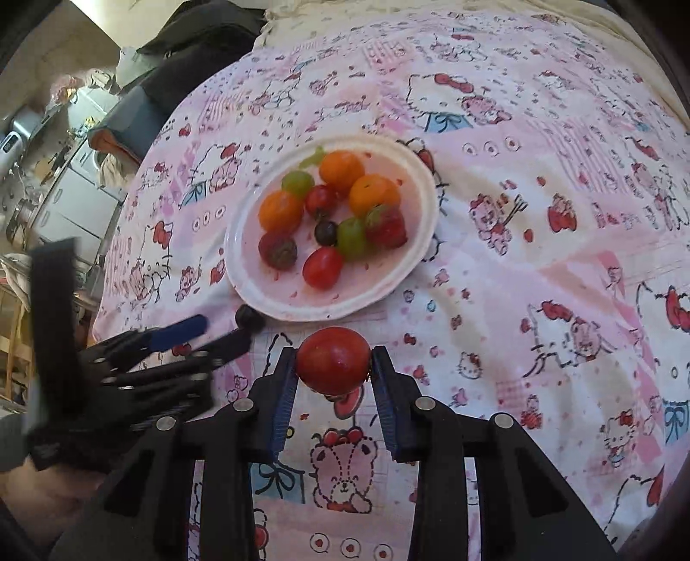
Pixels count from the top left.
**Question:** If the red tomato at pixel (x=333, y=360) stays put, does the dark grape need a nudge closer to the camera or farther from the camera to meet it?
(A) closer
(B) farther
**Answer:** (A) closer

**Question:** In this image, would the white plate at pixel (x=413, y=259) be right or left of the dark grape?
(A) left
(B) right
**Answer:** (B) right

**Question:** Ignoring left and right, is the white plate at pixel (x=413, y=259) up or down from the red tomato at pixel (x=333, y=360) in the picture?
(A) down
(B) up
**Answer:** (B) up

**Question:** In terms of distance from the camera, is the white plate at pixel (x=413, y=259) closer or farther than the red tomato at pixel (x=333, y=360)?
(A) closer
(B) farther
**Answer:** (B) farther

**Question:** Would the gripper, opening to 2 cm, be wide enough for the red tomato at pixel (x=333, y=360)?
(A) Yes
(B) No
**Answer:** (B) No

